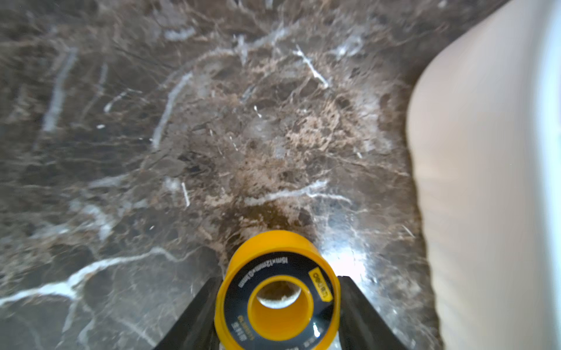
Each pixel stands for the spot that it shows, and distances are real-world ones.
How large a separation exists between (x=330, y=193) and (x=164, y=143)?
0.309 ft

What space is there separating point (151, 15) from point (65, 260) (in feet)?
0.425

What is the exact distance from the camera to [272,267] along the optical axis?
0.081 meters

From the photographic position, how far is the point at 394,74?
0.109 meters

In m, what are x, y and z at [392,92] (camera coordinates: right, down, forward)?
(0.064, -0.043, 0.109)

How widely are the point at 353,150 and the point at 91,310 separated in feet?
0.557

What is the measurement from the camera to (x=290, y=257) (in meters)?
0.081

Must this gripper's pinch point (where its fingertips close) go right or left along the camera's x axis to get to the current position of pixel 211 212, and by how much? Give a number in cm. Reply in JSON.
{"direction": "left", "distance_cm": 3.7}

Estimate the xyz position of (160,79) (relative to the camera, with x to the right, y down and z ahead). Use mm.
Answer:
(-60, -46, 101)

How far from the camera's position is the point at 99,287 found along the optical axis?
0.109m

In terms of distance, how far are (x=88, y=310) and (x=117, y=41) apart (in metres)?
0.137

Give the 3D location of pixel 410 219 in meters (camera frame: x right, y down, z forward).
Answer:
(0.079, 0.025, 0.117)

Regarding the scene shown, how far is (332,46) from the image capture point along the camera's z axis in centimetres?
10.5

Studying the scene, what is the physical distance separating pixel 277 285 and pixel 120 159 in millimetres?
107

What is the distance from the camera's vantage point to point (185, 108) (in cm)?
10.3

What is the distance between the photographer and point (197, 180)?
0.107 m

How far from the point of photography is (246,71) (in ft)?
0.339

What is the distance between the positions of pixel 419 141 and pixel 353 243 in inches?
2.60

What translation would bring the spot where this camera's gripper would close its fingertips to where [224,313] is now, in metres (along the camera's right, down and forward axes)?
(-0.022, 0.004, -0.014)

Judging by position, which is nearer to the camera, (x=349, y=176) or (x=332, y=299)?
(x=332, y=299)

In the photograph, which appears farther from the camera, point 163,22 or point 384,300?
point 384,300

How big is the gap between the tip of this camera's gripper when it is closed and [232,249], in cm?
3.2

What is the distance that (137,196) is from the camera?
0.106 metres

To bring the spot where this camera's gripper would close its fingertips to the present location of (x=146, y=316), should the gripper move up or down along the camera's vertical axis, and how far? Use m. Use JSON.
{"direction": "down", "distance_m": 0.026}
